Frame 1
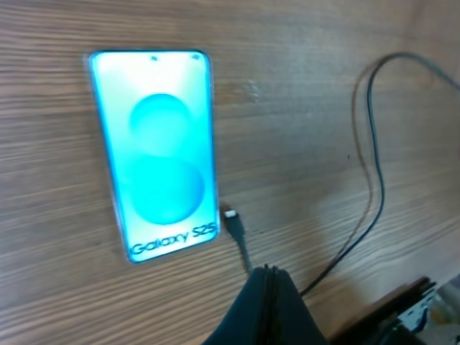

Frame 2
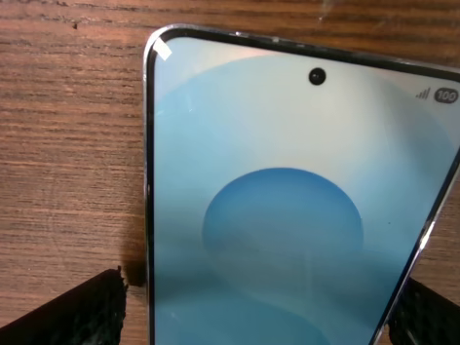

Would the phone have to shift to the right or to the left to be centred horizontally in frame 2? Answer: left
